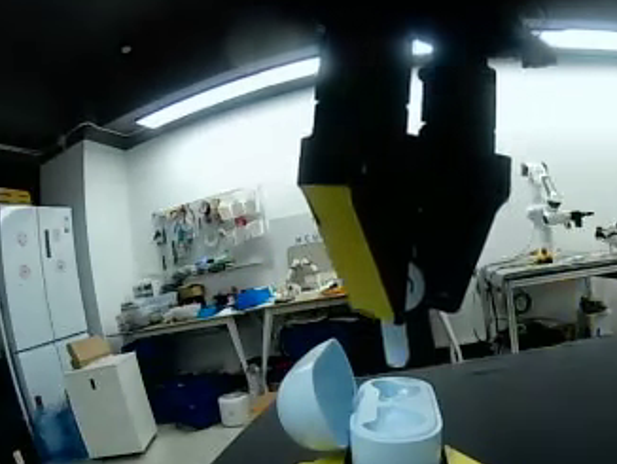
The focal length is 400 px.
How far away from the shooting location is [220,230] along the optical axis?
135.22 inches

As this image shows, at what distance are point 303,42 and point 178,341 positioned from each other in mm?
2637

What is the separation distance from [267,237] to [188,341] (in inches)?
43.99

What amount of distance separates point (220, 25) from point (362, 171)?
3.476 metres

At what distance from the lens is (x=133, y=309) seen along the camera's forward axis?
3023mm

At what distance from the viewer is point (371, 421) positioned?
0.091 m

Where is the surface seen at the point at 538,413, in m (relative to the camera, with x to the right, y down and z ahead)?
(0.237, 0.189, 0.337)

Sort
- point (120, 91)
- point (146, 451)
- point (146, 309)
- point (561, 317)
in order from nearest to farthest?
point (146, 451) < point (561, 317) < point (146, 309) < point (120, 91)

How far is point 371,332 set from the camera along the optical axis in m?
2.097

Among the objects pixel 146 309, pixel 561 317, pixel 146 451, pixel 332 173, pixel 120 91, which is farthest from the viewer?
pixel 120 91

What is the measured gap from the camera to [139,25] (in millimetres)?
2940

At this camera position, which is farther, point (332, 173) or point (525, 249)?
point (525, 249)

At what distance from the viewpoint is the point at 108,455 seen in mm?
2127

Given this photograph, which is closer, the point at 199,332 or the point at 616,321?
the point at 616,321

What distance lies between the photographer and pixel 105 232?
3.392 m

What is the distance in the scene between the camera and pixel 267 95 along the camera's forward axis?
345.6 cm

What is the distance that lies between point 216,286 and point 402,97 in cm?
344.3

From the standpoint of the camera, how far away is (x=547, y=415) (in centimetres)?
32.8

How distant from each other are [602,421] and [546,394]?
3.99 inches

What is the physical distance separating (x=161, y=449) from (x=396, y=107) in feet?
8.944

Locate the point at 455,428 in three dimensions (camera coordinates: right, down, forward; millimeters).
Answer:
(148, 205, 361)

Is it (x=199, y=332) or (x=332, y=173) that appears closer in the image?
(x=332, y=173)

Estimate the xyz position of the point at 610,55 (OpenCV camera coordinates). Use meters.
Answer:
(2.464, -1.721, 2.535)
